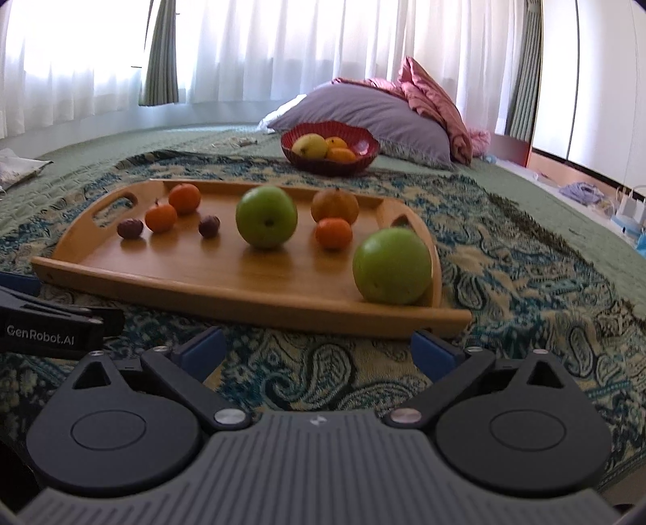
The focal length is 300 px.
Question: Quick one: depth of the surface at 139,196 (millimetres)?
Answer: Approx. 339 millimetres

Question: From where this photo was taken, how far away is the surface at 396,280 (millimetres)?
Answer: Approx. 191 millimetres

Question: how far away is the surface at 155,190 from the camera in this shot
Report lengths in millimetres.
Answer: Approx. 373 millimetres

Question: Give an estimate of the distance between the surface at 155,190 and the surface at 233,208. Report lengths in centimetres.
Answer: Approx. 13.2 centimetres

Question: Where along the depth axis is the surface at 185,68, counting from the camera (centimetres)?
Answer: Approx. 144.9 centimetres

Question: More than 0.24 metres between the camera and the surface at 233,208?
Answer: Yes

